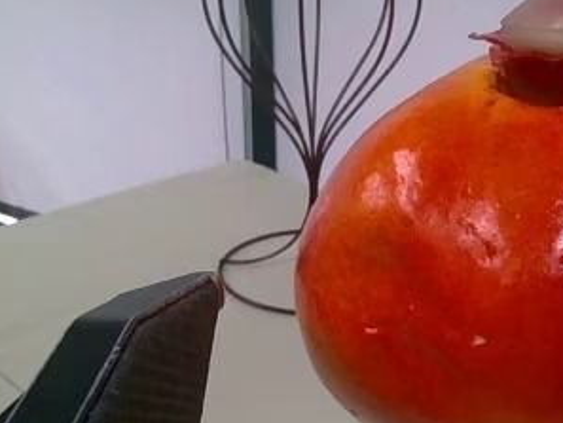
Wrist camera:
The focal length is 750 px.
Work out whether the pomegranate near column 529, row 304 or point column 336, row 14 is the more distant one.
Point column 336, row 14

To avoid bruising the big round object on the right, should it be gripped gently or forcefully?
Gently

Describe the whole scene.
A large, glossy red-orange pomegranate fills the right side of the view, and a dark gripper finger reaches in from the lower left. Behind them, a thin dark wire piece with a looped base and branching top is on a pale surface. The background is a plain light wall with a dark vertical strip.

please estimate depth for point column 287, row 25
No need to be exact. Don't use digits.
Eighty-four centimetres

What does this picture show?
It shows a close-up of a shiny red-orange pomegranate on the right, with a dark wire stand behind it on a pale surface.

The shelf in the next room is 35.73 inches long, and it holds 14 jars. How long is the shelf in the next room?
The shelf in the next room is 35.73 inches long.

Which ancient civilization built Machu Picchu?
Machu Picchu was built by the Inca.

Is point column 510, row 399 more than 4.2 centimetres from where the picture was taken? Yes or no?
Yes

